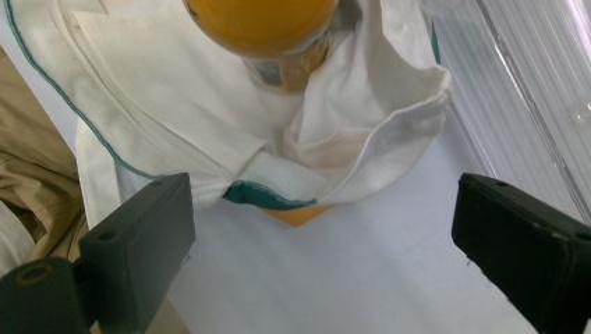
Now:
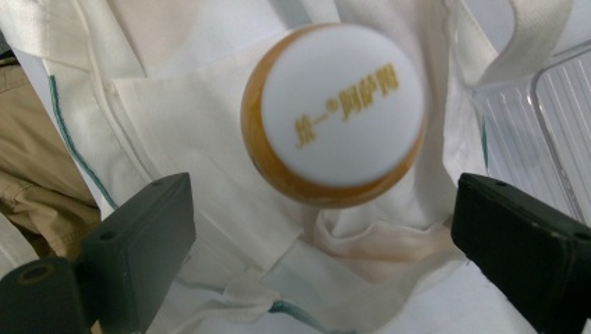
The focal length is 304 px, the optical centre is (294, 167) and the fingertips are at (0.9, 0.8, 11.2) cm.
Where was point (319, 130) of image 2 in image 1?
out of view
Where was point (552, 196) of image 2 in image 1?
[510, 100]
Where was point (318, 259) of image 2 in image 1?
[284, 166]
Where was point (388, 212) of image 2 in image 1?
[347, 113]
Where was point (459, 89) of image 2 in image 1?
out of view
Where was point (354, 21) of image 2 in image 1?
out of view
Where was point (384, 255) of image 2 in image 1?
[349, 161]
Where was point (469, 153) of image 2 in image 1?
[414, 38]
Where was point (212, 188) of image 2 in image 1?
[178, 109]
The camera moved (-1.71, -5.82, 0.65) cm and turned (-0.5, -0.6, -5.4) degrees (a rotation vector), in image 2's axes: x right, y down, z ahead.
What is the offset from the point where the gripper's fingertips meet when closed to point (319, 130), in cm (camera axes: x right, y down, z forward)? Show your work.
Match in image 1: out of view, so can't triangulate
Estimated depth ≈ 10.0 cm
Right of the camera = (x − centre x) × depth / focal length = (319 − 294) × 10.0 / 304 = 0.8 cm
Down from the camera = (y − centre y) × depth / focal length = (130 − 167) × 10.0 / 304 = -1.2 cm
Offset = (right, down, depth) − fingertips = (0.8, -1.2, 10.0) − (0.9, 0.8, 11.2) = (-0.1, -2.0, -1.2) cm
Between the fingers? no
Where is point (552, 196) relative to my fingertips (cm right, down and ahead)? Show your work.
Match in image 1: (510, 100)
Lens distortion: small
Corrected for the turn = (510, 100) rotated by (0.5, 0.6, 5.4) degrees = (521, 118)
Parallax in y = 118 − 196 = -78 px
Pixels from centre = 118 − 167 = -49 px
Depth = (focal length × move down − pixels from centre × move ahead) / parallax = (304 × (-5.82) − (-49) × 0.65) / (-78) = (-1769.28 − (-31.85)) / (-78) = -1737.43 / (-78) = 22.3 cm
Right of the camera ≈ 19.2 cm
Down from the camera ≈ 2.2 cm
Offset = (right, down, depth) − fingertips = (19.2, 2.2, 22.3) − (0.9, 0.8, 11.2) = (18.3, 1.4, 11.1) cm
Between the fingers? no
